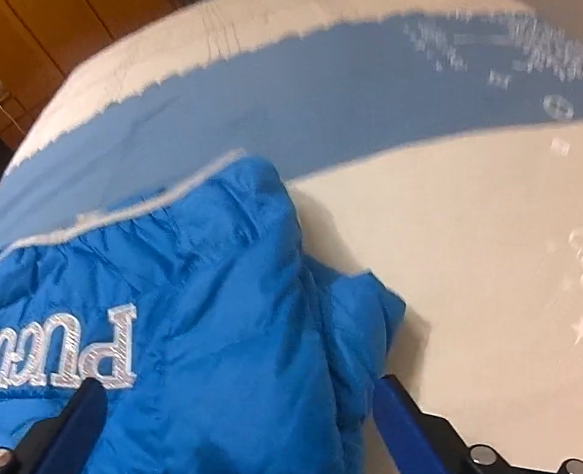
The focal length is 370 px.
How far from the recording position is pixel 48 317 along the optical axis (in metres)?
0.228

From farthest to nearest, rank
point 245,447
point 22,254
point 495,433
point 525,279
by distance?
point 22,254 > point 525,279 > point 495,433 > point 245,447

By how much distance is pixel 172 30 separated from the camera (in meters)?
0.764

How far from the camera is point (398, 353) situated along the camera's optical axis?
197 mm

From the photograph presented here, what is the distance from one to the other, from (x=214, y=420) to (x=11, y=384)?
0.183 m

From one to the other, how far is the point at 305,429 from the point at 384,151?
0.774 feet

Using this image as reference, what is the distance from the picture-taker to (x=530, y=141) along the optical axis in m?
0.265

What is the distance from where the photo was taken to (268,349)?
152 mm

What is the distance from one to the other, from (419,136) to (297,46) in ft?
0.878

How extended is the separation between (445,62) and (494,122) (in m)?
0.121

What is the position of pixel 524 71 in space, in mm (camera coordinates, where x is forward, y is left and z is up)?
(327, -264, 188)

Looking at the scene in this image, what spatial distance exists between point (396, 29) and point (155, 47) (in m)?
0.522

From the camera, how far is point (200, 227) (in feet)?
0.735

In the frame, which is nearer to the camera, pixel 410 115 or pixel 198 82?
pixel 410 115

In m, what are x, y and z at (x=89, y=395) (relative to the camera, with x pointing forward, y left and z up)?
(0.086, 0.055, -0.043)

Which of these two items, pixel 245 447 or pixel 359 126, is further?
pixel 359 126

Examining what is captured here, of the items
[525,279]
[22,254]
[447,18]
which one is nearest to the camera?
[525,279]

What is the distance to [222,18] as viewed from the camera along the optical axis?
0.690m

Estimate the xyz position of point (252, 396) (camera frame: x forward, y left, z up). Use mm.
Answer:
(140, 14, -64)

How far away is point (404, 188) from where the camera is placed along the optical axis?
0.886ft

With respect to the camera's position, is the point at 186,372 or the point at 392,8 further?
the point at 392,8

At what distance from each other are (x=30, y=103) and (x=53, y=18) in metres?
0.608

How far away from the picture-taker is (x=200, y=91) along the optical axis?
0.470 m
